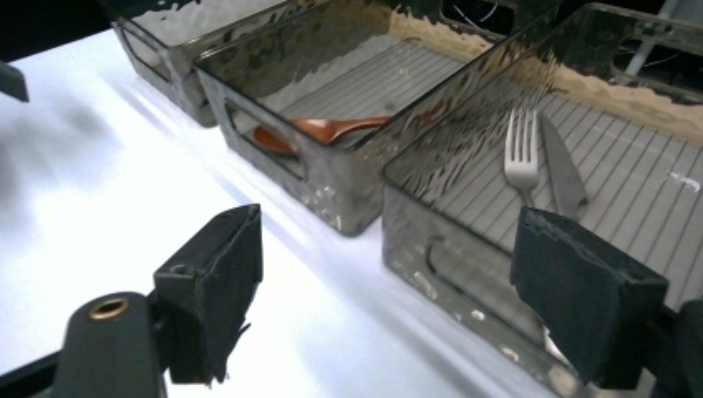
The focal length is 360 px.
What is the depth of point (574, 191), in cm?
25.0
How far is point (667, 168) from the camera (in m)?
0.26
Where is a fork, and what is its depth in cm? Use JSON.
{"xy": [521, 156], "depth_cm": 27.3}
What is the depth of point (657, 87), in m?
0.28
